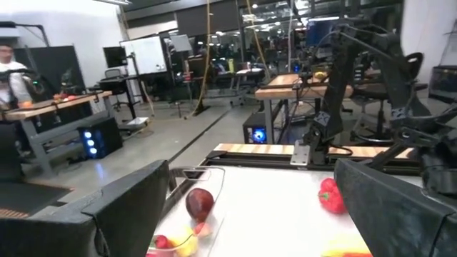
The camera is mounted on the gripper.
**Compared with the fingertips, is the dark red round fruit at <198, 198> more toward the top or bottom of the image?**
bottom

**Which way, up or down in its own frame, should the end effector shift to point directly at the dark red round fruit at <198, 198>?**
down

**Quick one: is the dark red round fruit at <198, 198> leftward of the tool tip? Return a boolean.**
true

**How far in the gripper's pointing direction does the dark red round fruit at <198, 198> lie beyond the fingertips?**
0.336 m

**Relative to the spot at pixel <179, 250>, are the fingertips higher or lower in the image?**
higher

